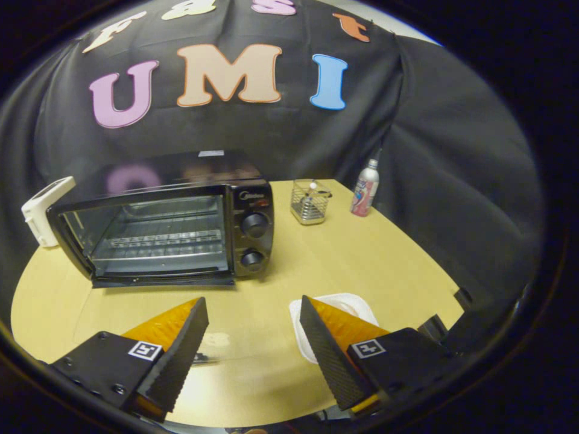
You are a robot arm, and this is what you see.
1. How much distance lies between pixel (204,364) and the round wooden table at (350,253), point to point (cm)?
38.7 cm
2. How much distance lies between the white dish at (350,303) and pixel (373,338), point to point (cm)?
25.0 cm
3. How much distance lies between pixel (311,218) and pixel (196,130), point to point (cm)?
50.1 cm
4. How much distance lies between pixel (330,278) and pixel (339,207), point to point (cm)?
32.9 cm
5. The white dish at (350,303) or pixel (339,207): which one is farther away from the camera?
pixel (339,207)
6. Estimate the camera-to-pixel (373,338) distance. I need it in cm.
7.7 cm
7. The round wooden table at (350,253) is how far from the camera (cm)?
43.8 cm
